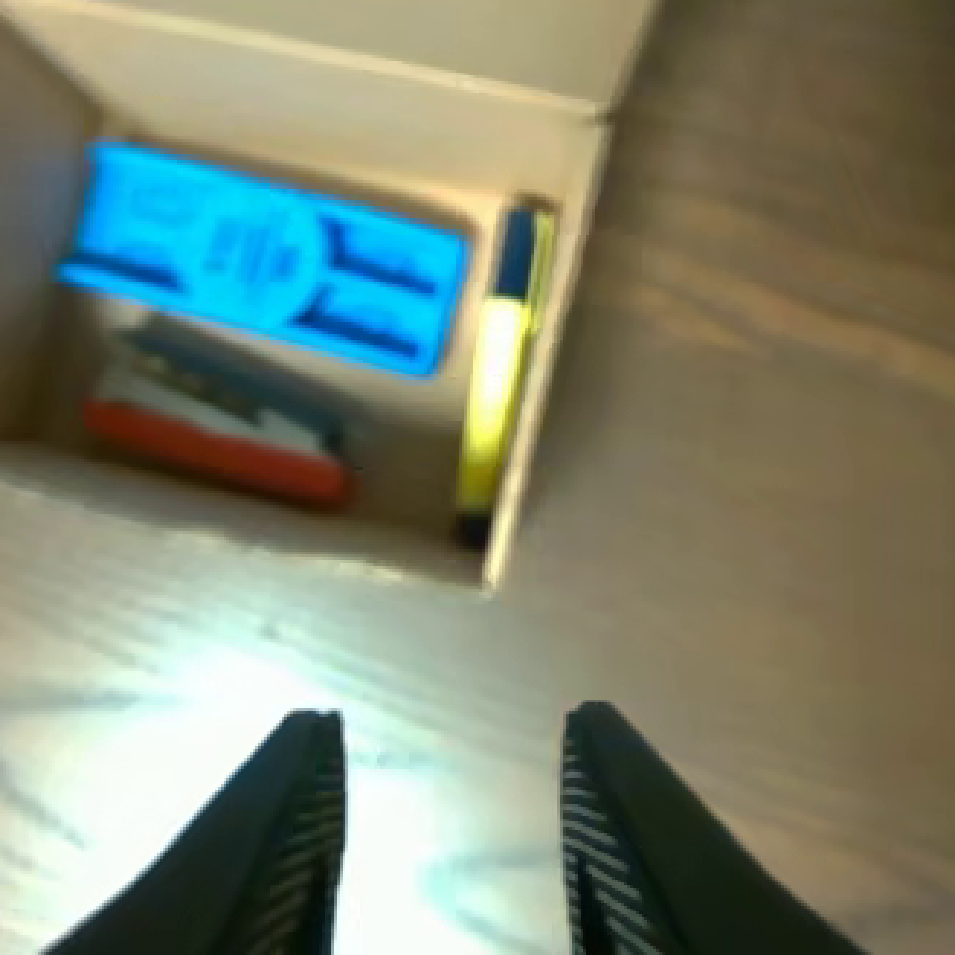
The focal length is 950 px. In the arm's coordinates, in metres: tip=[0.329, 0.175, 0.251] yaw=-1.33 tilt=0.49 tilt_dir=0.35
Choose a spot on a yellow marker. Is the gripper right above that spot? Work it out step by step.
Yellow marker: pixel (509, 306)
Where the gripper would land: (484, 590)
Error right in the picture ≈ 0.007 m
Error up in the picture ≈ 0.091 m
Picture right, in the arm's axes = (cos(yaw), sin(yaw)) = (cos(-1.33), sin(-1.33)) = (0.238, -0.971)
Picture up, in the arm's axes = (-sin(yaw), cos(yaw)) = (0.971, 0.238)
Move = error right · picture right + error up · picture up = 0.007 · (0.238, -0.971) + 0.091 · (0.971, 0.238) = (0.090, 0.015) m
Goal = tip + move = (0.329, 0.175) + (0.090, 0.015) = (0.419, 0.190) m
Length of the move = √(0.090² + 0.015²) = 0.091 m
Lined up (within 0.02 m)? 0.091 ≥ 0.02, so no
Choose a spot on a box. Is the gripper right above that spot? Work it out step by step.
Box: pixel (375, 53)
Where the gripper would land: (484, 590)
Error right in the picture ≈ -0.030 m
Error up in the picture ≈ 0.150 m
Picture right, in the arm's axes = (cos(yaw), sin(yaw)) = (cos(-1.33), sin(-1.33)) = (0.238, -0.971)
Picture up, in the arm's axes = (-sin(yaw), cos(yaw)) = (0.971, 0.238)
Move = error right · picture right + error up · picture up = -0.030 · (0.238, -0.971) + 0.150 · (0.971, 0.238) = (0.139, 0.065) m
Goal = tip + move = (0.329, 0.175) + (0.139, 0.065) = (0.468, 0.240) m
Length of the move = √(0.139² + 0.065²) = 0.153 m
Lined up (within 0.02 m)? 0.153 ≥ 0.02, so no
